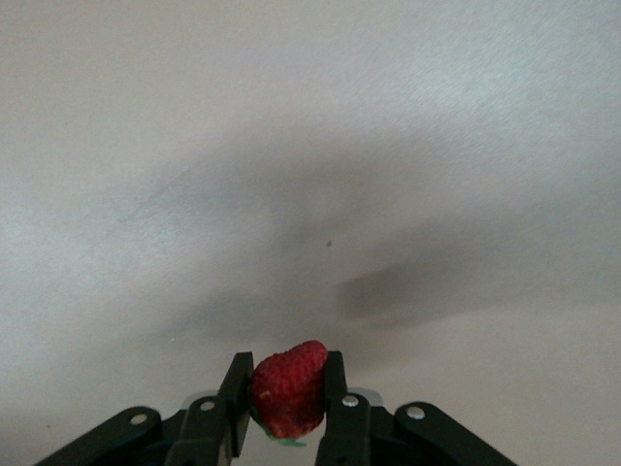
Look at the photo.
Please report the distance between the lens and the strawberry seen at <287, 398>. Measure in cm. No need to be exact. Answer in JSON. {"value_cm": 13}
